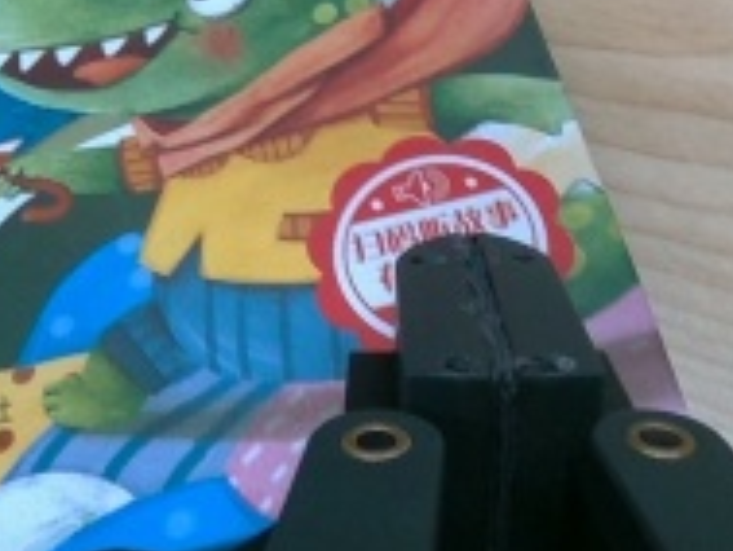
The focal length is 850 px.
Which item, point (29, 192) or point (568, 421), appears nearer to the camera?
point (568, 421)

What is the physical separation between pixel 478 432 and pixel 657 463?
1.6 centimetres

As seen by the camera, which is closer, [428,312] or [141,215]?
[428,312]

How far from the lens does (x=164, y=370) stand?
119 mm

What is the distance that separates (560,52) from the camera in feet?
0.557

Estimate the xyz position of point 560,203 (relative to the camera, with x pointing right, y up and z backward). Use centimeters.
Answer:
(2.5, 0.9, -10.7)

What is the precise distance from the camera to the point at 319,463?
67mm

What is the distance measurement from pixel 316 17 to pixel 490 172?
4.3 cm

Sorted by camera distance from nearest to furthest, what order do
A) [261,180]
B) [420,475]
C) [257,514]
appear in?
[420,475] < [257,514] < [261,180]

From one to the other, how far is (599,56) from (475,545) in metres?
0.120

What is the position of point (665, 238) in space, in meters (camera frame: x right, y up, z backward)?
(0.054, 0.007, -0.149)

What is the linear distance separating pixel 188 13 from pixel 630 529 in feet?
0.383

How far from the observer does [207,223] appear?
0.419 ft

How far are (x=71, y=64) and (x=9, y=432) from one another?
0.208 feet

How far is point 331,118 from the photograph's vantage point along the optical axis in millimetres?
133

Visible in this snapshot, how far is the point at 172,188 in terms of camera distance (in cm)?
13.1

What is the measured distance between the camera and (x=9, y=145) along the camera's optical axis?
5.48 inches

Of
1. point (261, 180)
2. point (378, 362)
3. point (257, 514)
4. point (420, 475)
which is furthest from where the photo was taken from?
point (261, 180)

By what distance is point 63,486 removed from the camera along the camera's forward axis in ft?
0.373

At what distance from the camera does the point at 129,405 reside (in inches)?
4.62

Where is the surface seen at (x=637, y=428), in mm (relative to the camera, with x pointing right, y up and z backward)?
(24, -13, -72)
